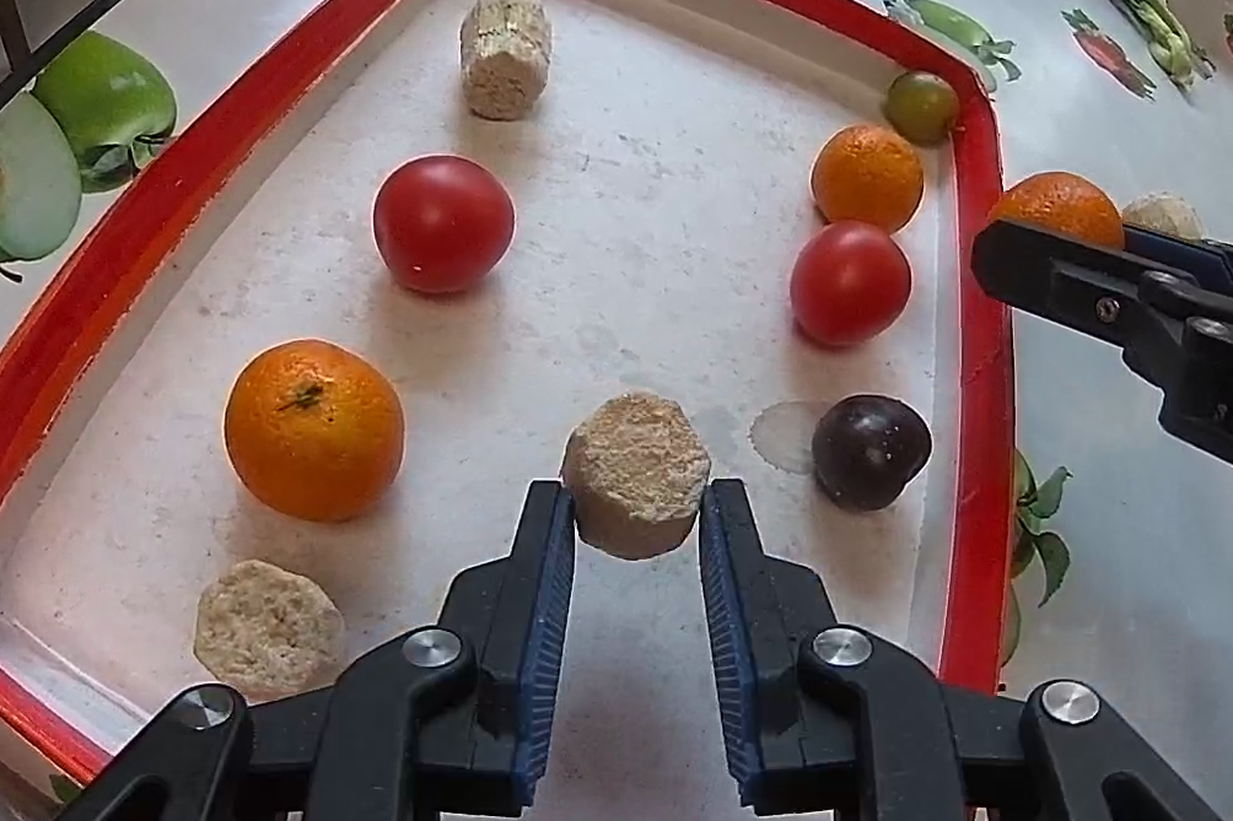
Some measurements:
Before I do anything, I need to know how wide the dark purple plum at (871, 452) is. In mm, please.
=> Somewhere near 28 millimetres.
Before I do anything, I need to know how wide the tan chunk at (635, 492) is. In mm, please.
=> Somewhere near 23 millimetres.
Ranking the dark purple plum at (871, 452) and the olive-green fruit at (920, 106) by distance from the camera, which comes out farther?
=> Probably the olive-green fruit.
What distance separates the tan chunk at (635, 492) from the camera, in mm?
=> Depth: 116 millimetres.
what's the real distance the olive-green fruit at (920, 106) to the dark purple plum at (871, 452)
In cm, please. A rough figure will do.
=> The distance is about 15 centimetres.
